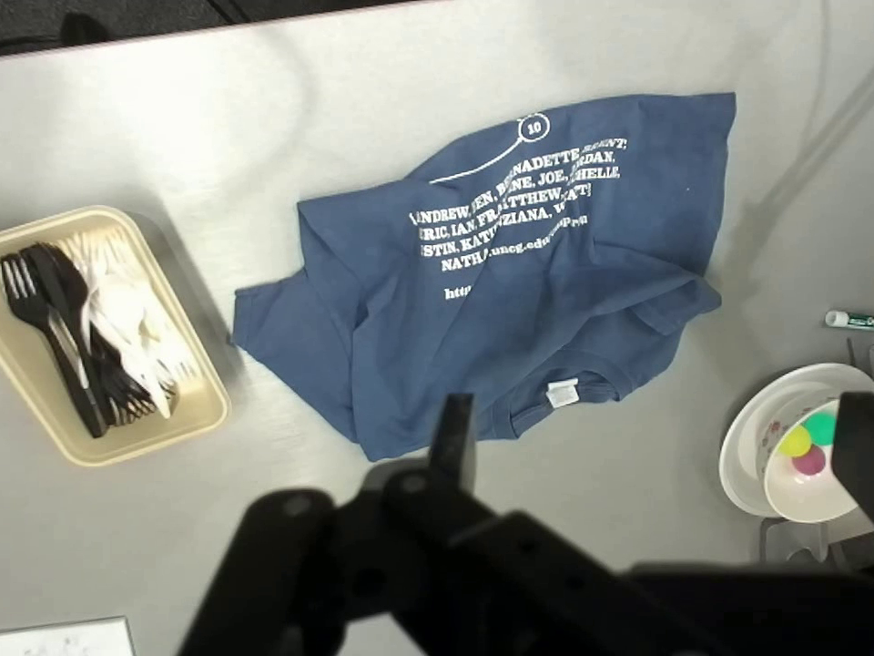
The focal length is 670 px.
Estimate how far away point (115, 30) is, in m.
1.152
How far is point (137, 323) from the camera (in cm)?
61.9
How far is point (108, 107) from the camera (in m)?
0.548
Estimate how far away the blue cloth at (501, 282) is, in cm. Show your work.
Physical size ≈ 49.1 cm
Edge pixels: (269, 368), (722, 201)
Apparent size = sqrt((722 - 269)^2 + (368 - 201)^2) = 483 px
Distance = focal length * physical size / apparent size = 670 * 49.1 / 483 = 68.1 cm
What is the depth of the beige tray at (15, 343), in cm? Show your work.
Physical size ≈ 22.5 cm
Edge pixels: (24, 225), (148, 450)
Apparent size = sqrt((148 - 24)^2 + (450 - 225)^2) = 257 px
Distance = focal length * physical size / apparent size = 670 * 22.5 / 257 = 58.7 cm
